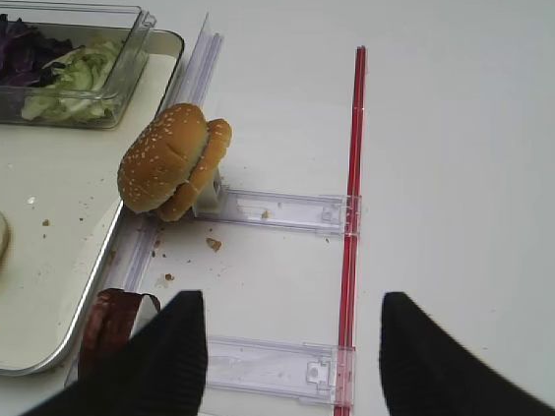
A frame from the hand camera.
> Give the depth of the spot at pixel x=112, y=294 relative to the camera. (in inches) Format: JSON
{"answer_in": 12.3}
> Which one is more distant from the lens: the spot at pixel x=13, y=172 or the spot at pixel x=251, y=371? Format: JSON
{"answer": "spot at pixel x=13, y=172"}
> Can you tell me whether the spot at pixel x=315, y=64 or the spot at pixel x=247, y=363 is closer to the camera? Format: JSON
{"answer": "spot at pixel x=247, y=363"}
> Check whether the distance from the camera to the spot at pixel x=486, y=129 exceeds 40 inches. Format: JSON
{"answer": false}
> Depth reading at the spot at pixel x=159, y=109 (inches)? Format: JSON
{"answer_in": 18.1}
